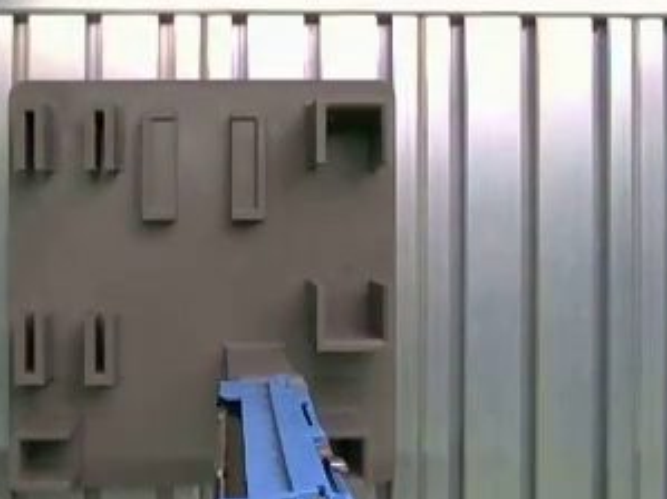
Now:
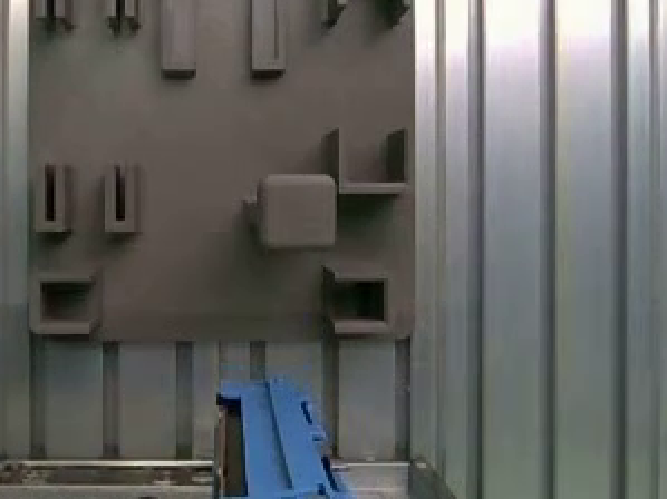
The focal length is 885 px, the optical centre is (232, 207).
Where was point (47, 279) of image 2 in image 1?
[26, 437]
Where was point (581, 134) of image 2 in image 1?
[563, 283]
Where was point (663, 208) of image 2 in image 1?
[644, 350]
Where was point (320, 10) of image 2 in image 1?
[299, 159]
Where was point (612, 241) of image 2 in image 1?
[593, 384]
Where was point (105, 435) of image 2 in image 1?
out of view
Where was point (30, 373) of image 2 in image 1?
out of view
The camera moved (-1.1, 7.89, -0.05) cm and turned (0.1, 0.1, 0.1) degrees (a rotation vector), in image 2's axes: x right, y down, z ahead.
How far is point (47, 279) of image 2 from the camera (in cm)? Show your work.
Same point in image 1: (26, 437)
Lens distortion: small
Corrected for the turn = (26, 437) rotated by (-0.1, -0.1, -0.1) degrees = (25, 439)
Shift in y = 439 - 279 = 160 px
Pixels from centre = 439 - 207 = 232 px
Depth = (focal length * move down - pixels from centre * move ahead) / shift = (885 * 7.89 - 232 * (-0.05)) / 160 = (6982.65 - (-11.6)) / 160 = 6994.25 / 160 = 43.7 cm
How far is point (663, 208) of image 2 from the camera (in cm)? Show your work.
Same point in image 1: (644, 350)
Lens distortion: small
Corrected for the turn = (644, 350) rotated by (-0.1, -0.1, -0.1) degrees = (642, 351)
Shift in y = 351 - 208 = 143 px
Pixels from centre = 351 - 207 = 144 px
Depth = (focal length * move down - pixels from centre * move ahead) / shift = (885 * 7.89 - 144 * (-0.05)) / 143 = (6982.65 - (-7.2)) / 143 = 6989.85 / 143 = 48.9 cm
